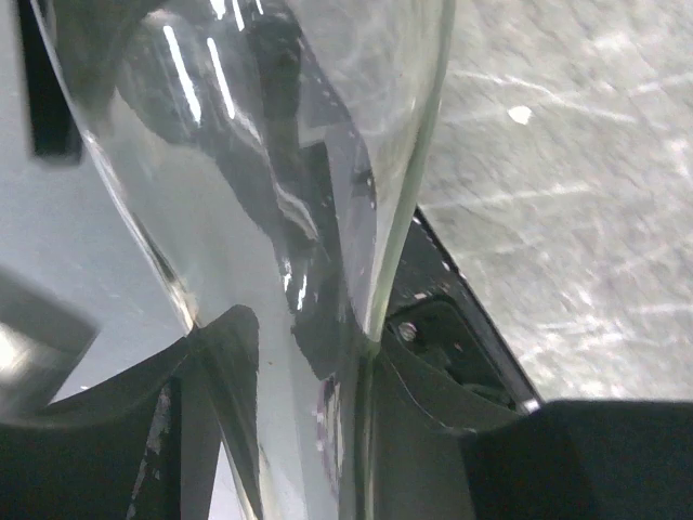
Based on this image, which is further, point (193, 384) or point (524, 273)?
point (524, 273)

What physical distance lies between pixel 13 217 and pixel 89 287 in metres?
0.078

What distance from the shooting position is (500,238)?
0.297 m

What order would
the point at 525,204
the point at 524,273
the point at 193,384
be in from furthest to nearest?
the point at 524,273 > the point at 525,204 > the point at 193,384

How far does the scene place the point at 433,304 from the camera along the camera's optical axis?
32.5 centimetres

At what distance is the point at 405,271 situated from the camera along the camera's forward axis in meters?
0.318

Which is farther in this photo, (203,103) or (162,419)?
(203,103)

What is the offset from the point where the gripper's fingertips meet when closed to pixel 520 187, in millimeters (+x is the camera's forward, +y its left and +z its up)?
(130, -117, 60)

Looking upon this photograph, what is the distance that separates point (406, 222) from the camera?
0.299m

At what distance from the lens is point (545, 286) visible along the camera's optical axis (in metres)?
0.311

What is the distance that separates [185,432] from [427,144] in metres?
0.219

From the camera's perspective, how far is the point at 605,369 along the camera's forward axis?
339 mm

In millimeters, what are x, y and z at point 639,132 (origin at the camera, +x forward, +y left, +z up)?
(253, -151, 66)

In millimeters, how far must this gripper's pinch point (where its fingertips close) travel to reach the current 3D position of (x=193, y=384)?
52

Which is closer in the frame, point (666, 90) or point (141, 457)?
point (141, 457)

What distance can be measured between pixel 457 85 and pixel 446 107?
0.042ft

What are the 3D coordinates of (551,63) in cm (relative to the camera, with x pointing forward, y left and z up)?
(24.1, -10.2, 9.8)

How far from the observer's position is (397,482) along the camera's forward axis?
78mm

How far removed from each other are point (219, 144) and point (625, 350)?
0.312m

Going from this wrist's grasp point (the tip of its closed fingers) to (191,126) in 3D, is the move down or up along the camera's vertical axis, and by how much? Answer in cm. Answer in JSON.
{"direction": "up", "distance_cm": 5.6}

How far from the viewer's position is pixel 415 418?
6.8 centimetres

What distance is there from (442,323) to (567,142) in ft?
0.453

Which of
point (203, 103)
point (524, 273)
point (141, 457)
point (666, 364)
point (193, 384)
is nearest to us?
point (141, 457)

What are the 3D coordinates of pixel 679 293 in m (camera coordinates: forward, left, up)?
(0.300, -0.202, -0.020)

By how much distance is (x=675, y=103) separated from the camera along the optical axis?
0.799 feet

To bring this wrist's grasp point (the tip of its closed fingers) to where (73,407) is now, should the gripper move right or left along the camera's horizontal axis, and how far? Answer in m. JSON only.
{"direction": "left", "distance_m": 0.025}

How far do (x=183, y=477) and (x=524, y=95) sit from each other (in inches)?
9.45
